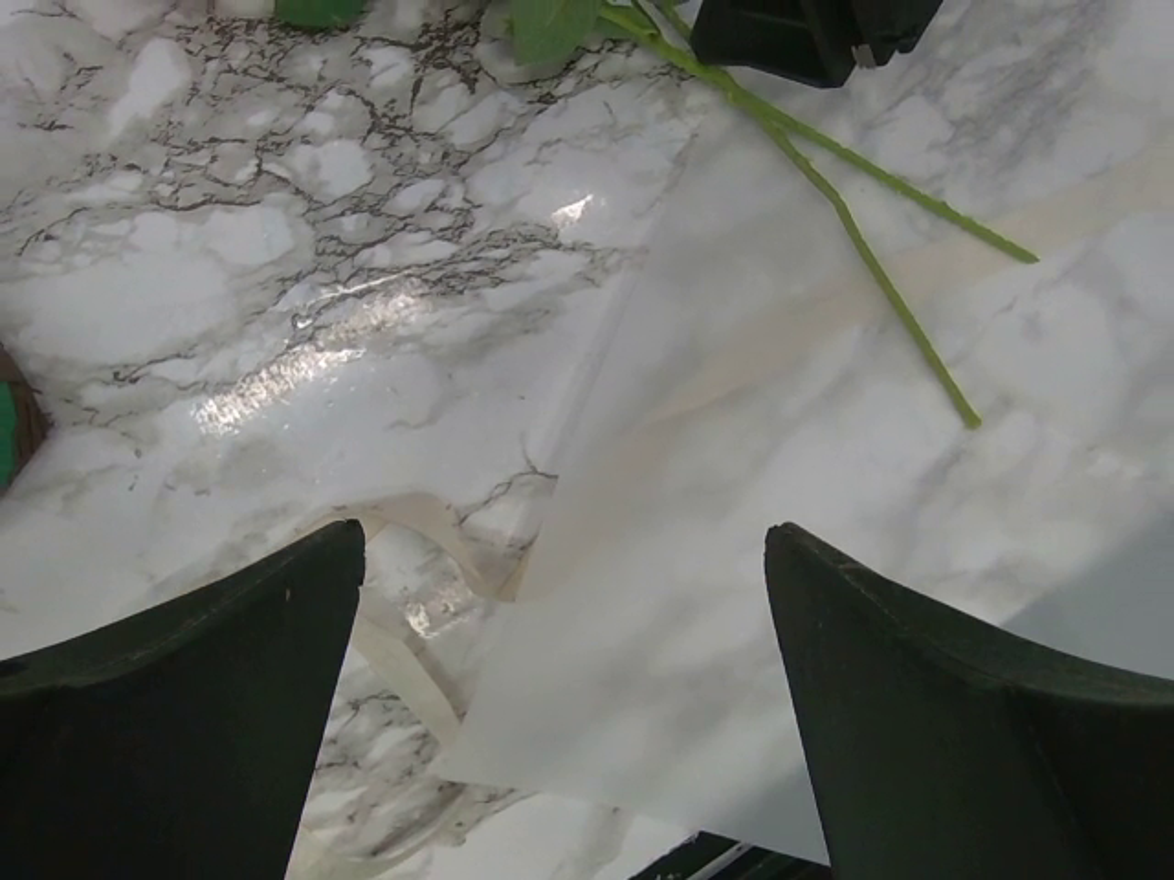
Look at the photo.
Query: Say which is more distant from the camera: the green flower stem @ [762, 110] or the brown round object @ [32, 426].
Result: The green flower stem.
